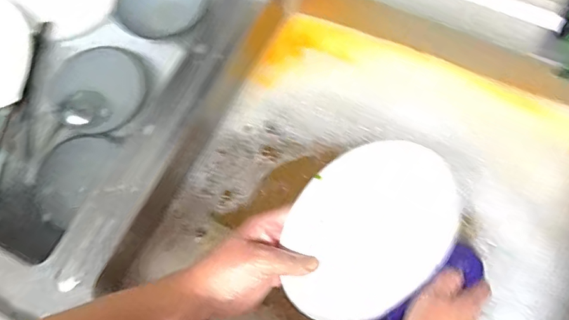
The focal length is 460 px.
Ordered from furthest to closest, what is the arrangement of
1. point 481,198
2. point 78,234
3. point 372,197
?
point 481,198 > point 78,234 > point 372,197

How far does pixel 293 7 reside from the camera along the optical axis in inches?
26.71

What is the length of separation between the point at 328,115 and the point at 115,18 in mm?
346

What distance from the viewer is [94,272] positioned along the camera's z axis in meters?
0.51

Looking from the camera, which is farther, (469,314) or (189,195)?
(189,195)

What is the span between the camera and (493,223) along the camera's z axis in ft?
2.01

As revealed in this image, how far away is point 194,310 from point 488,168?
454mm

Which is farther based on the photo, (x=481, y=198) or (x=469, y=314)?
(x=481, y=198)

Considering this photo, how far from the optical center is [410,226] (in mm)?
461

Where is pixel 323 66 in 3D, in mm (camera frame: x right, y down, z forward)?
(58, -138, 689)

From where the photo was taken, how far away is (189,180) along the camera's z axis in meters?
0.64

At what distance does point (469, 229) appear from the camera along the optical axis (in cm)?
57.8

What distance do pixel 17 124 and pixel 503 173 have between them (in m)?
0.68

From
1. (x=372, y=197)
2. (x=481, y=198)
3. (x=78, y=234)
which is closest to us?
(x=372, y=197)

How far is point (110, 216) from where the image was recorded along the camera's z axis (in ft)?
1.75

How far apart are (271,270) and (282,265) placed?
1.1cm

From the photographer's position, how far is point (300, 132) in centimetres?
66.8

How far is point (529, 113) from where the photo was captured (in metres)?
0.64

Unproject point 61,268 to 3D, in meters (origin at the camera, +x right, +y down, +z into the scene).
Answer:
(-0.252, 0.123, 0.520)

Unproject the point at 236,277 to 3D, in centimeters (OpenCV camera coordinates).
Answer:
(-4.1, 10.1, 39.3)

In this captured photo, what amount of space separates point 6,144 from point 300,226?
1.520 ft

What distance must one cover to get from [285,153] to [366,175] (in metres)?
0.25

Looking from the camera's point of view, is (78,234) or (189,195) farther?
(189,195)
